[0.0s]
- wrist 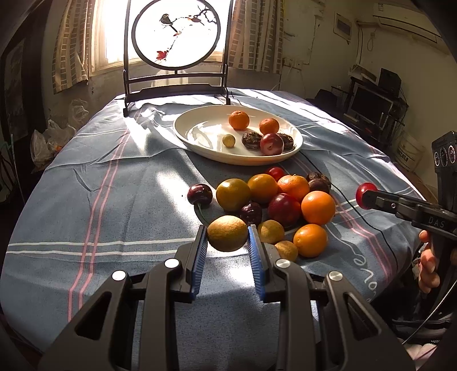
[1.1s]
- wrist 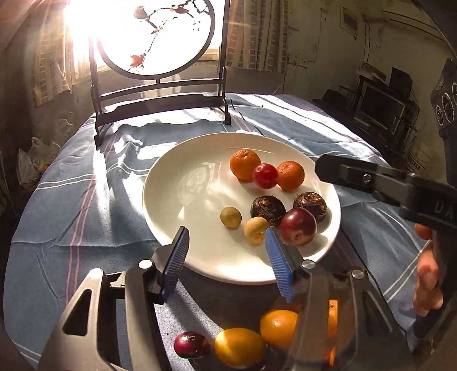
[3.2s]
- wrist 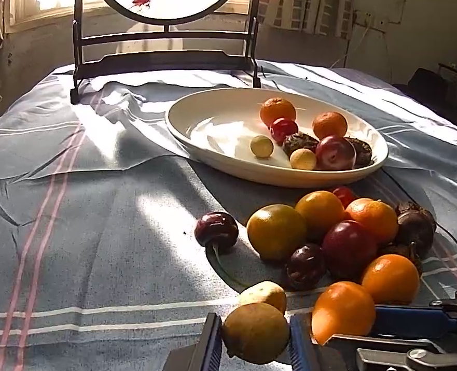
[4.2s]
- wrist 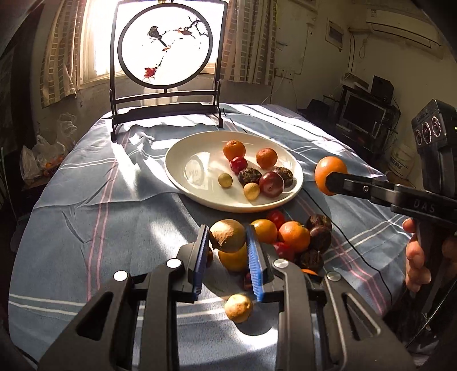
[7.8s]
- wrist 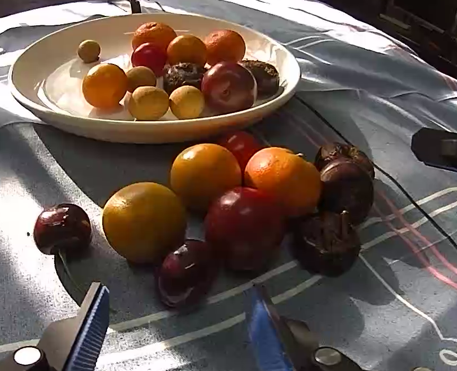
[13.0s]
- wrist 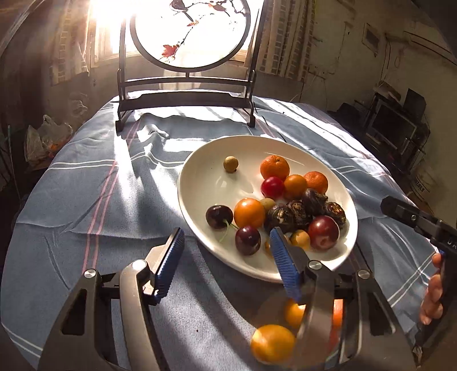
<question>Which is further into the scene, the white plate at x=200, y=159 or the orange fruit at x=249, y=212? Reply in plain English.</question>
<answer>I'd go with the white plate.</answer>
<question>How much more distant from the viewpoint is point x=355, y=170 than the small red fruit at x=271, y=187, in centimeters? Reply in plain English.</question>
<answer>Around 12.2 centimeters, I think.</answer>
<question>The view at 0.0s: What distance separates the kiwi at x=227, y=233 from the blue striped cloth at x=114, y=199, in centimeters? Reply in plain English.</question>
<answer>I get 17.4 centimeters.</answer>
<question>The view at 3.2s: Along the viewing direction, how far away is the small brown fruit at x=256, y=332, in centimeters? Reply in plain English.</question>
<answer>10.4 centimeters.</answer>
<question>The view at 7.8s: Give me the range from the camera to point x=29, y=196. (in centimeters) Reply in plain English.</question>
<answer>Estimated at 17.9 centimeters.</answer>
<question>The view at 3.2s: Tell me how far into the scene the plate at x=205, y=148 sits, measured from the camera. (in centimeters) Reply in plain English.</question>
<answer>Around 27.2 centimeters.</answer>
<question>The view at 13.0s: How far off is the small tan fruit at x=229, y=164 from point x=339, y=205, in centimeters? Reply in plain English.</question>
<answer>17.6 centimeters or so.</answer>
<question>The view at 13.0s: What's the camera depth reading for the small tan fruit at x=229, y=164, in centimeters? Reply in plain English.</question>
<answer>About 25.9 centimeters from the camera.</answer>
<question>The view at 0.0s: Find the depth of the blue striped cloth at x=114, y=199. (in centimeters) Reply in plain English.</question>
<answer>Depth: 19.9 centimeters.</answer>
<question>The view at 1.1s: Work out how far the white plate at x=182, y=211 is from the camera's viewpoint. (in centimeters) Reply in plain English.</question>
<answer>Somewhere near 20.7 centimeters.</answer>
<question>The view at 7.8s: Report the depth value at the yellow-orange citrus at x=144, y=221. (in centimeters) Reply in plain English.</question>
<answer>About 14.2 centimeters from the camera.</answer>
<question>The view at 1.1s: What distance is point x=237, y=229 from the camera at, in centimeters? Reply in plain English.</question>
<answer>It's about 19.6 centimeters away.</answer>
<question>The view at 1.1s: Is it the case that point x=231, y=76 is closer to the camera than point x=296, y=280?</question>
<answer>No.</answer>
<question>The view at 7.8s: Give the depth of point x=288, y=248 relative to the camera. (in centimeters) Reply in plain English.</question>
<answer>It's roughly 17.6 centimeters from the lens.</answer>
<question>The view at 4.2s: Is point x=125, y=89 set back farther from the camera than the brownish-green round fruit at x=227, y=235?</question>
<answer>Yes.</answer>
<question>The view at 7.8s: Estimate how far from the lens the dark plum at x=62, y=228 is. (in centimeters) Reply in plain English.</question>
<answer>Estimated at 14.0 centimeters.</answer>
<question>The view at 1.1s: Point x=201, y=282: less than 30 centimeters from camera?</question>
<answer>Yes.</answer>
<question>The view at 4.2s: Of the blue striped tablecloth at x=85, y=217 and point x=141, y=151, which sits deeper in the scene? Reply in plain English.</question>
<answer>That's point x=141, y=151.</answer>
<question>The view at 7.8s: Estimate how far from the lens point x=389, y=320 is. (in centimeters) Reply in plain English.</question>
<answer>Maybe 14.5 centimeters.</answer>
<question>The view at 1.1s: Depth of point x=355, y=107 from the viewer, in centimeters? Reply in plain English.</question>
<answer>Estimated at 116.4 centimeters.</answer>
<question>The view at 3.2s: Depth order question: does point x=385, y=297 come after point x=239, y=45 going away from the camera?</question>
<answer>No.</answer>
